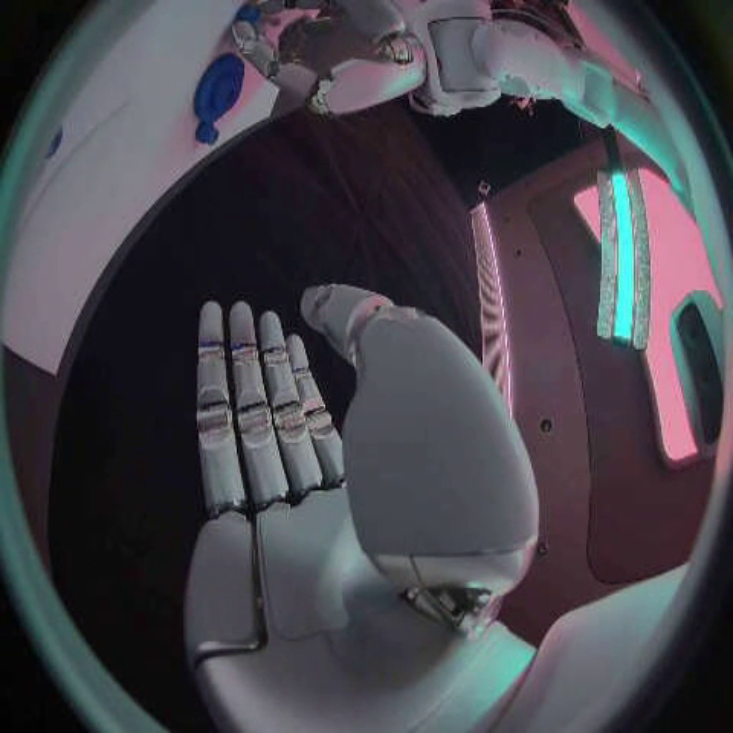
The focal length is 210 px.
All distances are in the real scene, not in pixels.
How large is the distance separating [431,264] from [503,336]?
3.418 feet

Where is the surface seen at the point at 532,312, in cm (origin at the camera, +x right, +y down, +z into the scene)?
(157.0, -38.9, 149.5)

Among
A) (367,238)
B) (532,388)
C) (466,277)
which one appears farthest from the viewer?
(466,277)

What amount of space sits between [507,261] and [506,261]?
0.021 metres

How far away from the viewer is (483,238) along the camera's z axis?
2160mm

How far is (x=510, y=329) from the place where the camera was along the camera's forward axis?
1666mm

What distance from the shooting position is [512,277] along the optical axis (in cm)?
173.7

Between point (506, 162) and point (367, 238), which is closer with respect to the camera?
point (367, 238)

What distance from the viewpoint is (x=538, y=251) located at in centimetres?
148.9

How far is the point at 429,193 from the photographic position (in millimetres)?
1469

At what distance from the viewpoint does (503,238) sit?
6.228 ft

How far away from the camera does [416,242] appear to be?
1.165 metres

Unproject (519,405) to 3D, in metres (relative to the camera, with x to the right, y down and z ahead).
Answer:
(1.343, 0.276, 1.437)

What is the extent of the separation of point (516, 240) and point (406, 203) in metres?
1.537

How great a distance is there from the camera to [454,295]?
1460mm

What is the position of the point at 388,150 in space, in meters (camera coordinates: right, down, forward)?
(0.185, -1.183, 1.121)

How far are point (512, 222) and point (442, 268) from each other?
1.458 metres

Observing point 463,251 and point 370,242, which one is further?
point 463,251

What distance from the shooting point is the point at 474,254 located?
2.107 m

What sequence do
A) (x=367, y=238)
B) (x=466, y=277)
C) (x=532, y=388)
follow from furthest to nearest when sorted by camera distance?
(x=466, y=277) → (x=532, y=388) → (x=367, y=238)

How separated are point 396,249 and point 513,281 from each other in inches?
61.44

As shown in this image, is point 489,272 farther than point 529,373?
Yes

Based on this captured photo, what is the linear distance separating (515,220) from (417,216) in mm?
1574
